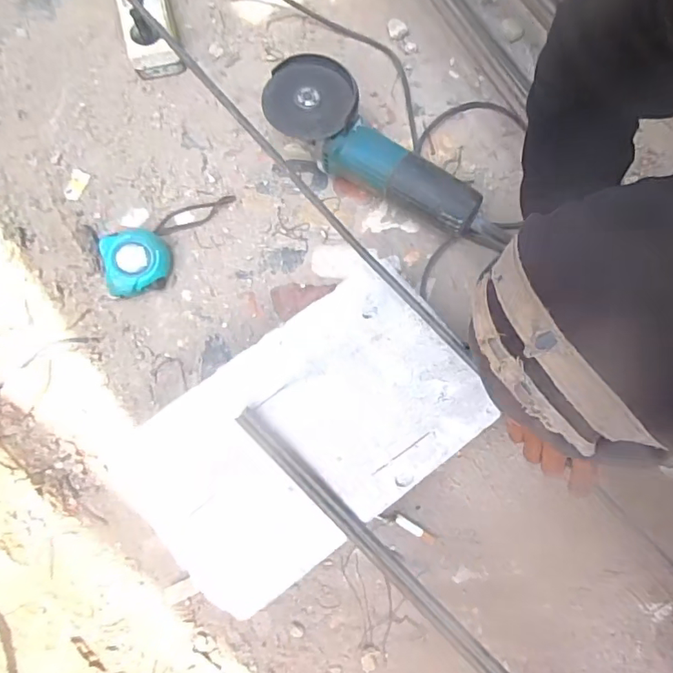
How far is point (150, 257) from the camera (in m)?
0.57
